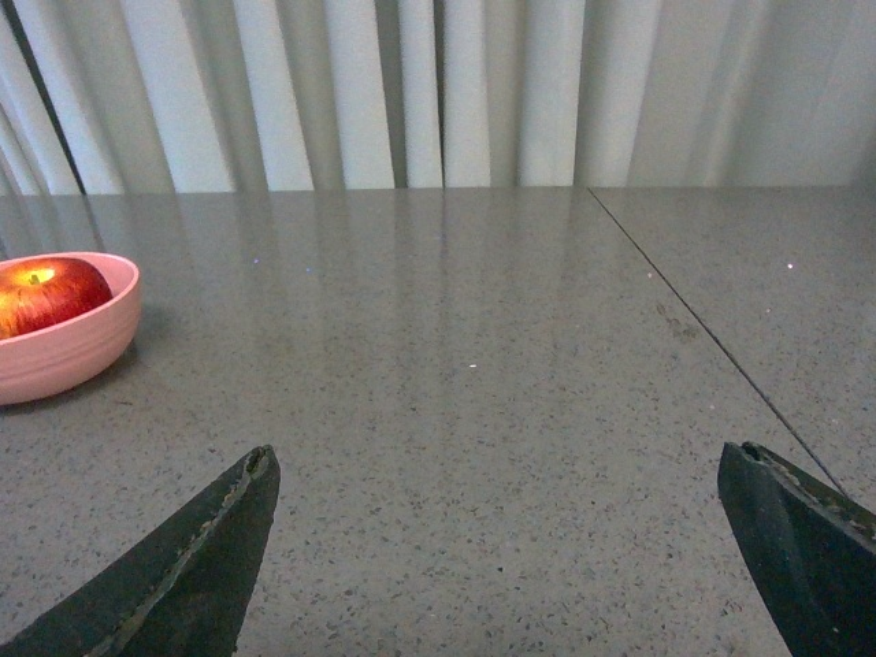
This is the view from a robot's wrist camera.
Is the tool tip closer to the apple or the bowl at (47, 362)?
It's the bowl.
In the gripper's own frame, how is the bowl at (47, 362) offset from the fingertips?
It's 22.2 cm to the left, 9.0 cm down and 17.1 cm forward in the gripper's frame.
